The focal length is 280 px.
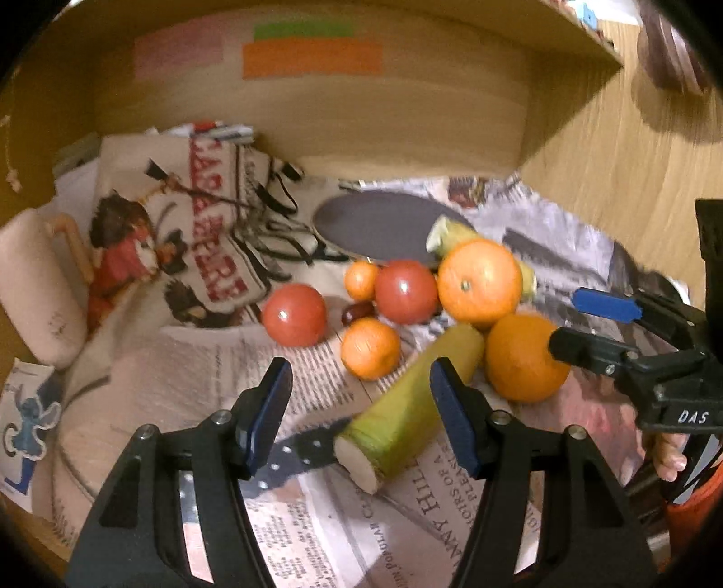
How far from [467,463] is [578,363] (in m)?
0.09

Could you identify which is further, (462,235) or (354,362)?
(462,235)

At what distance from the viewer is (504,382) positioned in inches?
5.68

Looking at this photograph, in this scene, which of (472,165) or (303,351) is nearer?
(303,351)

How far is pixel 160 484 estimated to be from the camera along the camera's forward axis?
42 millimetres

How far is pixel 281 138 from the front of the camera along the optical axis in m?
0.36

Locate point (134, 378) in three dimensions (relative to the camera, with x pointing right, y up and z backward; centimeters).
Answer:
(-15.3, -5.8, -13.3)

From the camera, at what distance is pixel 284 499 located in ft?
0.34

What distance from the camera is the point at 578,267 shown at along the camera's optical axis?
0.30 metres

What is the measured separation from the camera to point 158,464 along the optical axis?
1.88 inches

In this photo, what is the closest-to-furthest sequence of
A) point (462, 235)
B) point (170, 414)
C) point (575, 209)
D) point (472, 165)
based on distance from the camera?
1. point (170, 414)
2. point (462, 235)
3. point (575, 209)
4. point (472, 165)

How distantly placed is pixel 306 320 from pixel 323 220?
0.569 feet

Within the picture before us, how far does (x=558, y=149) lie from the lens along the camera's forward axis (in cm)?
36.1

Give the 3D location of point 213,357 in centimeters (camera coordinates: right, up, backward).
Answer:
(-10.2, -4.5, -16.8)

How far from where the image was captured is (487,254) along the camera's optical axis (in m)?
0.18

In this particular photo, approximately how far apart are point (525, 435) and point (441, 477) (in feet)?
0.26

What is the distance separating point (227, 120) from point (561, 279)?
49.9 cm

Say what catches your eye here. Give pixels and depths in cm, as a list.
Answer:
- fruits (407, 291): 19.6 cm
- plate (384, 221): 34.2 cm
